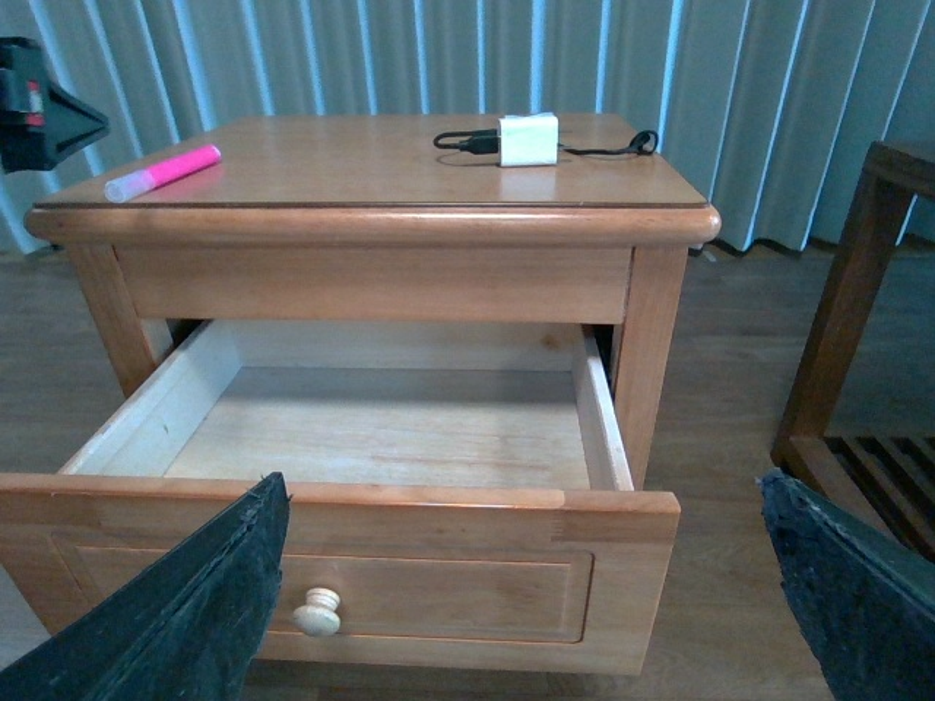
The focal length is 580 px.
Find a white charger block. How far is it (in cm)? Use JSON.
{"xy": [528, 138], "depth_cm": 46.3}
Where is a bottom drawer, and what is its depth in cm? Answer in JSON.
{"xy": [482, 533], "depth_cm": 28.8}
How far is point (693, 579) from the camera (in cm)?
70.0
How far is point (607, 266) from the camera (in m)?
0.40
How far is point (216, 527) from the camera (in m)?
0.08
